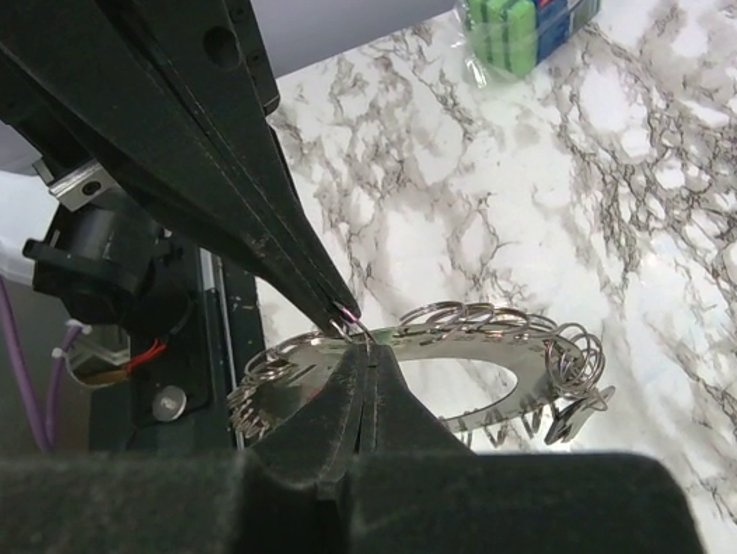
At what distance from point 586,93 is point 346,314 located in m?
0.432

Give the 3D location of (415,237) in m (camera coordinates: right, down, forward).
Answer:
(0.041, -0.034, 0.474)

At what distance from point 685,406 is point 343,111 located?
1.343 feet

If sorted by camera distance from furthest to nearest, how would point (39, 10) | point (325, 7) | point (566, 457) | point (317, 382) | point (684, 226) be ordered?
point (325, 7) → point (684, 226) → point (317, 382) → point (39, 10) → point (566, 457)

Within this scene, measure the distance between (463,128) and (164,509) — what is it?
0.517 m

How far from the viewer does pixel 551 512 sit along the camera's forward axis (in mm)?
31

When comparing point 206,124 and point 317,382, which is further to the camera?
point 317,382

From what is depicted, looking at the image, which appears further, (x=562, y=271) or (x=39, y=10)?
(x=562, y=271)

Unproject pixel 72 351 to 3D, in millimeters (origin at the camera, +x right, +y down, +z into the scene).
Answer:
(-274, 69, 518)

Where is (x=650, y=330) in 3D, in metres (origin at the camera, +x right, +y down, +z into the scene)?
(0.202, 0.038, 0.383)

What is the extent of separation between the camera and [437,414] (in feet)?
1.306

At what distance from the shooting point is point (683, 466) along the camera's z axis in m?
0.338

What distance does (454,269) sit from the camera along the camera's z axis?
0.449m

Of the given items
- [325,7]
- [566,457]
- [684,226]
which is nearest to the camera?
[566,457]

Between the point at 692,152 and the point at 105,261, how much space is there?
45.8cm

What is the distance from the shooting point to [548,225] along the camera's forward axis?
1.457 feet

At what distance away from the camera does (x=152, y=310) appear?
17.79 inches

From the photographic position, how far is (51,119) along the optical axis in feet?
0.509

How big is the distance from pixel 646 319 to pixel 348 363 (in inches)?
13.15

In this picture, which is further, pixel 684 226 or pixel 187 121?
pixel 684 226

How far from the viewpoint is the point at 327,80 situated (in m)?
0.598

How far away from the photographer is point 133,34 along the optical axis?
12.3 centimetres

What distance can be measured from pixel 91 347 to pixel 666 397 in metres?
0.481
